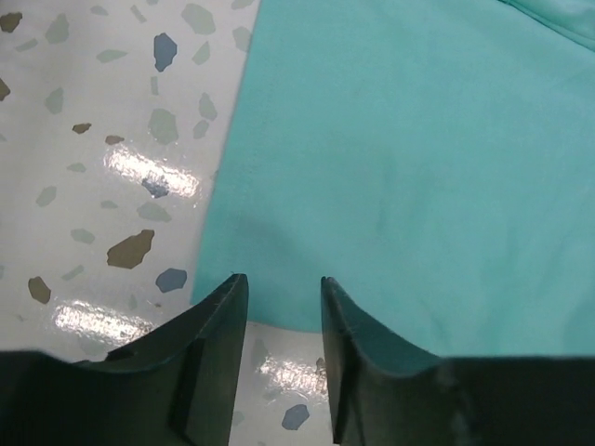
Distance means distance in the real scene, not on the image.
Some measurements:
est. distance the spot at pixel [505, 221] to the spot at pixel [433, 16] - 14.2 centimeters
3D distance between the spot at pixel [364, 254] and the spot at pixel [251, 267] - 6.6 centimeters
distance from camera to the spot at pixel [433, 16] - 23.5 centimeters
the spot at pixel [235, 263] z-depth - 19.5 centimeters
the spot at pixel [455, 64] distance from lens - 23.4 centimeters
